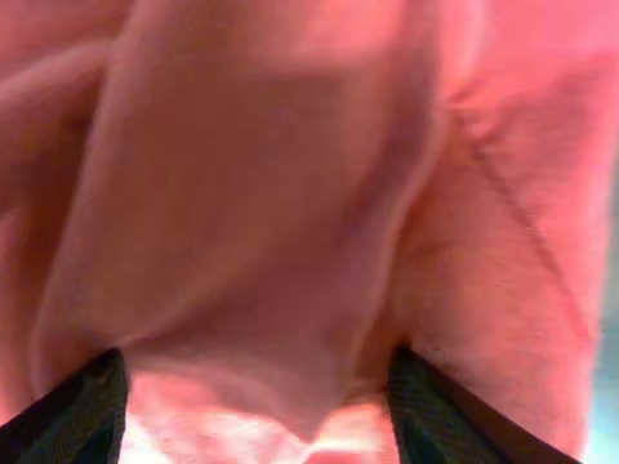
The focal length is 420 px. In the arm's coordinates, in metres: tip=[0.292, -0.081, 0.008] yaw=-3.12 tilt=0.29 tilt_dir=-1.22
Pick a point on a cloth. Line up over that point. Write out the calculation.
Cloth: pixel (253, 191)
Where the gripper would land: (256, 367)
Gap right in the image ≈ -0.001 m
Gap up in the image ≈ 0.043 m
Image right, in the arm's axes = (cos(yaw), sin(yaw)) = (cos(-3.12), sin(-3.12)) = (-1.000, -0.022)
Image up, in the arm's axes = (-sin(yaw), cos(yaw)) = (0.022, -1.000)
Move = gap right × image right + gap up × image up = -0.001 × (-1.000, -0.022) + 0.043 × (0.022, -1.000) = (0.002, -0.043) m
New position = tip + move = (0.292, -0.081) + (0.002, -0.043) = (0.294, -0.124) m
Distance to move = √(0.002² + (-0.043)²) = 0.043 m
Lined up to begin with (within 0.02 m)? 0.043 ≥ 0.02, so no
